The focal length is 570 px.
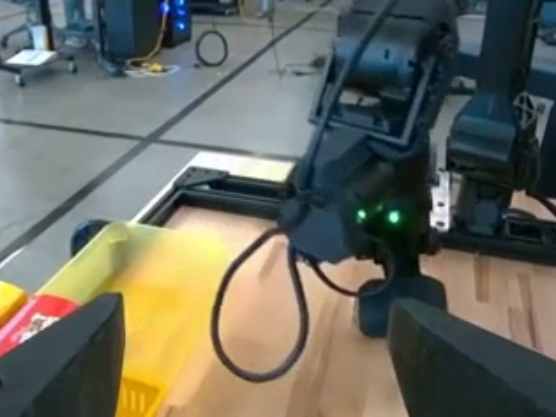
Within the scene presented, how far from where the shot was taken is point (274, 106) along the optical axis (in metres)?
3.740

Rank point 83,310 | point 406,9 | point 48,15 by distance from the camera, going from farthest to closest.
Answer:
point 48,15
point 406,9
point 83,310

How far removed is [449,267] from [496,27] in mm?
249

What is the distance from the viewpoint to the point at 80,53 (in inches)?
178.92

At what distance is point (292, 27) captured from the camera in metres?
5.698

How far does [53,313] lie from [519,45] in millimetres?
483

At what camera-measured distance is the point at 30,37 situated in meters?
4.253

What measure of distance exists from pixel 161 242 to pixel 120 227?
0.155ft

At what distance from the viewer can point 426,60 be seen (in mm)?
372

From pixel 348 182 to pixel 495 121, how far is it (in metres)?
0.310

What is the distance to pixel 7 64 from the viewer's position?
12.881ft

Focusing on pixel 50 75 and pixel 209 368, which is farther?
pixel 50 75

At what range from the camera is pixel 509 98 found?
599 mm

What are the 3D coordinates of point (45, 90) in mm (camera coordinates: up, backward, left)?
(826, -3853, 1640)

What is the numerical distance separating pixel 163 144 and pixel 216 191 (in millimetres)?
2474

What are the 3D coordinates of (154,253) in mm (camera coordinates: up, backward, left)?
(-46, -574, 128)

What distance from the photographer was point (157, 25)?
4.628 m

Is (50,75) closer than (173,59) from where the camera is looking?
Yes

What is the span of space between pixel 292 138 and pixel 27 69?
6.889 feet

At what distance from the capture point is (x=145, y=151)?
3.028 metres

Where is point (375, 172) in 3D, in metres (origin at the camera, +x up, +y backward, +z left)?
(0.023, -0.381, -0.061)

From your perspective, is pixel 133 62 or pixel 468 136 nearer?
pixel 468 136

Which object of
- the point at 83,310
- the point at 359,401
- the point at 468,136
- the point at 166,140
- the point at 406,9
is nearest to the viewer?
the point at 83,310
